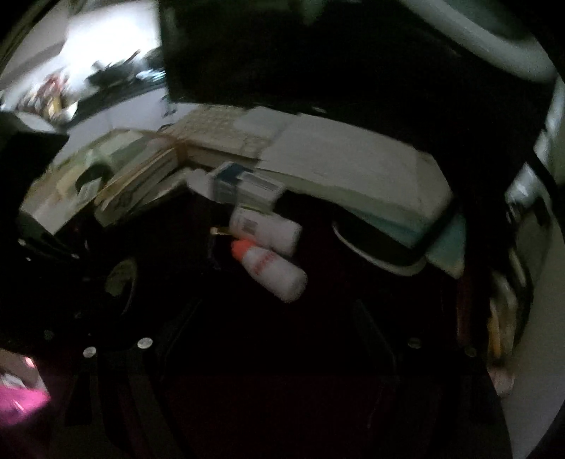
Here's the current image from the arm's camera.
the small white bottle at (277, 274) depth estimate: 150 mm
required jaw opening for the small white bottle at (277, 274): 25 mm
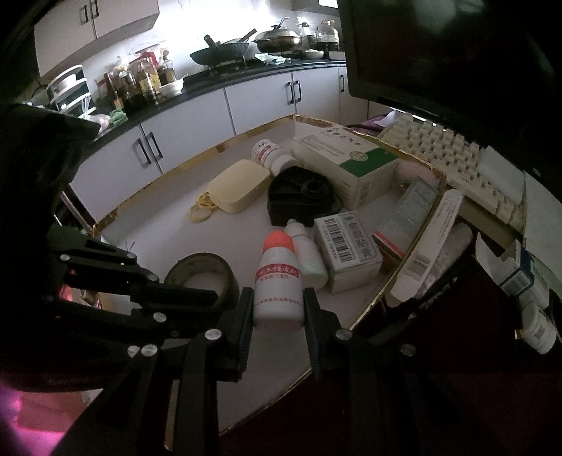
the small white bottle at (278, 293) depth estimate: 102 mm
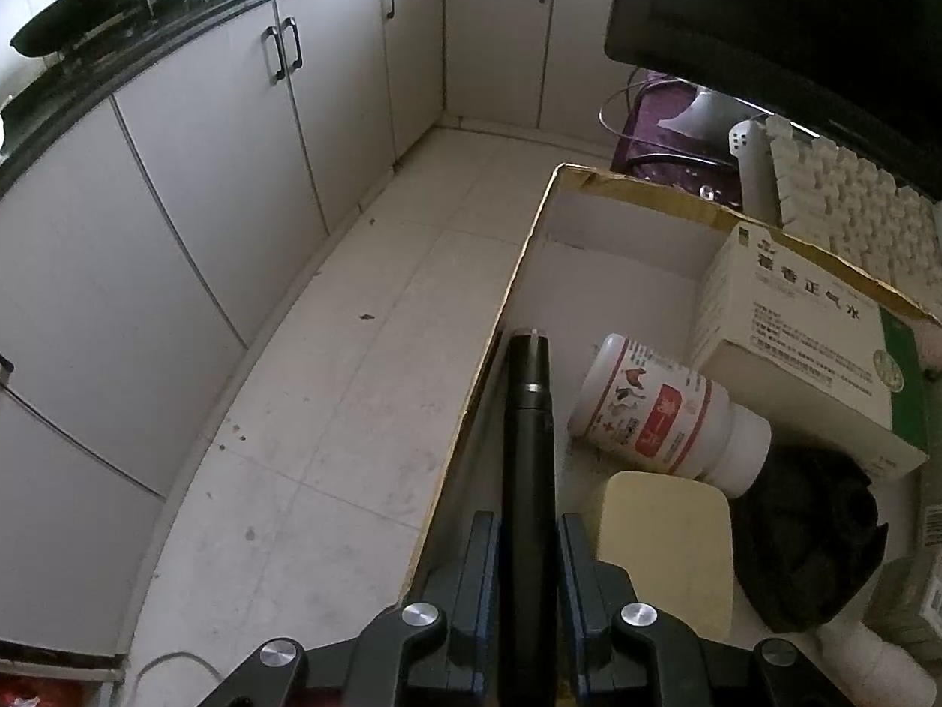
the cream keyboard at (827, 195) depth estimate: 204 mm
